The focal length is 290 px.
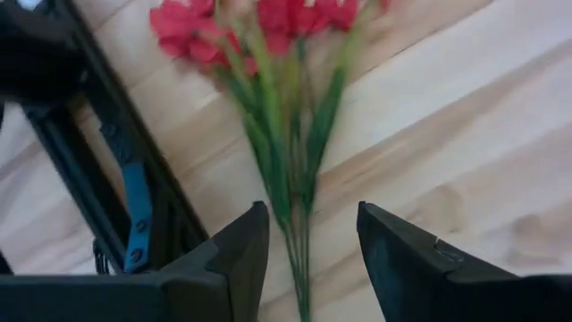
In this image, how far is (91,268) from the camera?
253mm

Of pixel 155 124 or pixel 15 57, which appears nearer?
pixel 15 57

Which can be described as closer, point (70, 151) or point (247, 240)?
point (247, 240)

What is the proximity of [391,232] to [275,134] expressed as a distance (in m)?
0.134

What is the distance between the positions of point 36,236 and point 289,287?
0.234 m

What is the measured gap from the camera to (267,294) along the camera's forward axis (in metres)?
0.230

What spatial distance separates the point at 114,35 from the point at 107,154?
9.5 centimetres

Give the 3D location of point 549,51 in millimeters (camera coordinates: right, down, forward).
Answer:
(162, -70, 178)

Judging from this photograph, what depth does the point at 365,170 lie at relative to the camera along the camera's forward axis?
0.674 ft

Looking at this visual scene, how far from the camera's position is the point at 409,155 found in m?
0.199

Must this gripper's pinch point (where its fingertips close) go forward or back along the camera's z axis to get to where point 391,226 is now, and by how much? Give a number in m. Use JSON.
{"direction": "back", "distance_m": 0.027}

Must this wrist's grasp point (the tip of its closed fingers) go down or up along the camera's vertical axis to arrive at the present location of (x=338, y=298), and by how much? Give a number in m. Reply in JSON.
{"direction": "down", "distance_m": 0.084}

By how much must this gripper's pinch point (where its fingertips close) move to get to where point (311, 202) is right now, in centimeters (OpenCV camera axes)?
(0.7, 1.0, 10.5)

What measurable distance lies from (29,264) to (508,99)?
0.415 meters

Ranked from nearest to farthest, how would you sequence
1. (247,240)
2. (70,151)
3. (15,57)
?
(247,240)
(15,57)
(70,151)

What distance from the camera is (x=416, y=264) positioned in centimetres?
6.7

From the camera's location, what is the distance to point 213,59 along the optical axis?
203 millimetres

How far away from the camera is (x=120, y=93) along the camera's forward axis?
0.714 ft

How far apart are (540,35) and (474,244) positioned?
140mm

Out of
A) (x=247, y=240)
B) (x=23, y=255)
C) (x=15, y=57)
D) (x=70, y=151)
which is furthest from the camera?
(x=23, y=255)

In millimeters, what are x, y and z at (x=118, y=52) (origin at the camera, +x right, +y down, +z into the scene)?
(-134, -88, 226)

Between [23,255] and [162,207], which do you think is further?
[23,255]

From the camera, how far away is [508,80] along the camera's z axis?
0.184 m

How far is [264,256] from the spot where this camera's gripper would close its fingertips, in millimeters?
26

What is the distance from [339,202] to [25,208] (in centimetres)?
27.9

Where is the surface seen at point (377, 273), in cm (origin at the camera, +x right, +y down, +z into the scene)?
(2.7, 3.3, 8.8)

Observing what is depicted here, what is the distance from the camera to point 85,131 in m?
0.240
